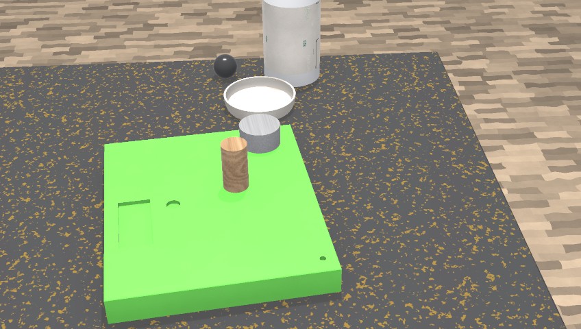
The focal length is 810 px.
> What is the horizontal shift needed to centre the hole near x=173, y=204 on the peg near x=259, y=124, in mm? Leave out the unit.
116
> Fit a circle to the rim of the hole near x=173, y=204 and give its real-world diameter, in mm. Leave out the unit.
12
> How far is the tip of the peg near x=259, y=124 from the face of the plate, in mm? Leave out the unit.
19
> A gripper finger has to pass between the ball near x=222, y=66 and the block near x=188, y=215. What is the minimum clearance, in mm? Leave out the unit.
134
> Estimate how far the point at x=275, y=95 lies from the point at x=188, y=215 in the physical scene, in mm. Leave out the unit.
238
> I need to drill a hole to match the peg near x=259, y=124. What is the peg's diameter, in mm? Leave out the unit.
37
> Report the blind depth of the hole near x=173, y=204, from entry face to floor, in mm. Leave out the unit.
3
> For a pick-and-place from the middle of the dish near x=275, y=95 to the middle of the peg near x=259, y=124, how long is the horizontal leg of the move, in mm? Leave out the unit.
106
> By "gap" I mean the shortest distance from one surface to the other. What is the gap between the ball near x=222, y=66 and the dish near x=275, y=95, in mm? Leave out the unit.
23
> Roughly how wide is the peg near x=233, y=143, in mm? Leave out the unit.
22
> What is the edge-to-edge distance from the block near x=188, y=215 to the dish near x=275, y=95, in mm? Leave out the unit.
42
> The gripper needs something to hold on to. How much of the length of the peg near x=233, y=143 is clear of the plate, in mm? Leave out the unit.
42
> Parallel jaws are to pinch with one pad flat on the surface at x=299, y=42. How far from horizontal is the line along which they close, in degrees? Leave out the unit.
0
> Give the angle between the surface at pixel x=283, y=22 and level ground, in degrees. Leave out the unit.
90
